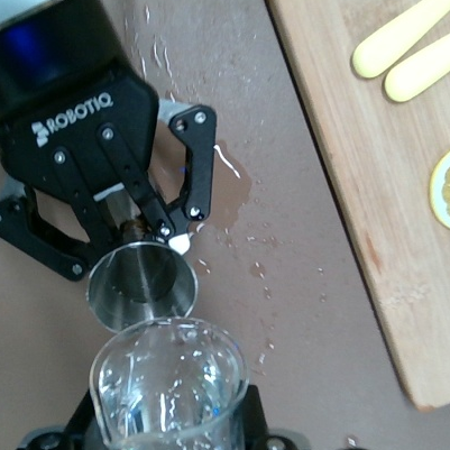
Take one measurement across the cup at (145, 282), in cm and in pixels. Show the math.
Real size ~ 4.7 cm
Opposite edges: (86, 296), (193, 271)
Size in the image = sqrt((193 - 86)**2 + (296 - 271)**2) = 110 px
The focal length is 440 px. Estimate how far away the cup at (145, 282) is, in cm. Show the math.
Distance = focal length * real size / size in the image = 440 * 4.7 / 110 = 18.8 cm
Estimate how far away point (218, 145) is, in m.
0.293
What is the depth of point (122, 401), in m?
0.149
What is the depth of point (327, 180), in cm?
29.9
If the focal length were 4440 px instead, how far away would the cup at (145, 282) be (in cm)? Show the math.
Distance = focal length * real size / size in the image = 4440 * 4.7 / 110 = 189.7 cm
